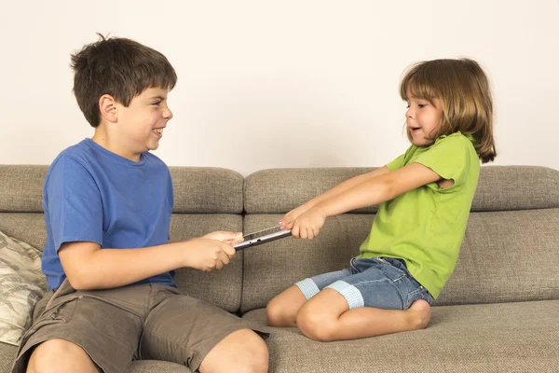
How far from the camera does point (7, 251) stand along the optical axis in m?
2.16

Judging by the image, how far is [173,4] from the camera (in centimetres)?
292

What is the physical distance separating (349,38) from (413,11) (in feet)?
1.03

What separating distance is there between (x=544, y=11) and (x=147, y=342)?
94.3 inches

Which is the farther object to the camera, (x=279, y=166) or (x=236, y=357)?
(x=279, y=166)

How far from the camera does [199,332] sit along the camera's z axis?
1.64 meters

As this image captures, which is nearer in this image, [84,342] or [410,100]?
[84,342]

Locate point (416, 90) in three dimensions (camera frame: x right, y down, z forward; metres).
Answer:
(0.42, -0.29, 2.07)

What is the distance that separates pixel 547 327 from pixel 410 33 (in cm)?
165

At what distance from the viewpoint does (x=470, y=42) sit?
3.05 meters

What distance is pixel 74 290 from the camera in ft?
5.68

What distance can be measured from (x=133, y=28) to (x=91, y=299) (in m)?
1.57

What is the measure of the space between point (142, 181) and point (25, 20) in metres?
1.40

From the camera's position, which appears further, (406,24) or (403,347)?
(406,24)

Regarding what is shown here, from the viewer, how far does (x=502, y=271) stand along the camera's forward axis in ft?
7.68

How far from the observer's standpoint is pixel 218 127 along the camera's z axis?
116 inches

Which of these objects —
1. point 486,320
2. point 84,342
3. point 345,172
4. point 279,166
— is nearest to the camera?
point 84,342

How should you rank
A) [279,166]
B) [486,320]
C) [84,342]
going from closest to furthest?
1. [84,342]
2. [486,320]
3. [279,166]

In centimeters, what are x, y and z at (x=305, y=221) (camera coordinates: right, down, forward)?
(7, 10, 185)

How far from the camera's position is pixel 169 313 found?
1.73 metres

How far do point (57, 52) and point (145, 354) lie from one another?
168 centimetres

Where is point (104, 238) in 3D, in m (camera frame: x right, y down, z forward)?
(-0.46, 0.14, 1.79)

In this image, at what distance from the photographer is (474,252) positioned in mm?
2391
